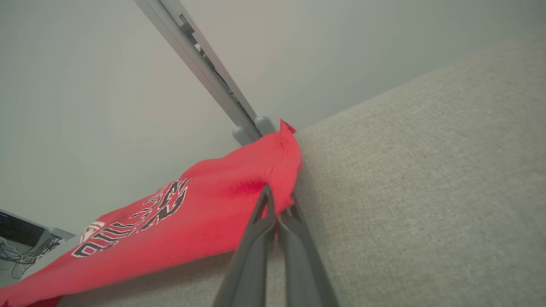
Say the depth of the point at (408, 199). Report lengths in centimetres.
13.8 centimetres

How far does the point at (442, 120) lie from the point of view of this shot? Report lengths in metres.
0.168 metres

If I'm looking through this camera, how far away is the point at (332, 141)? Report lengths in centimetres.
21.0 centimetres

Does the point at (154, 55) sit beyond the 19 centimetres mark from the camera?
Yes

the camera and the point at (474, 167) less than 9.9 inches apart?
Yes

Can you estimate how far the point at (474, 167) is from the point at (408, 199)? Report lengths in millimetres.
46 millimetres

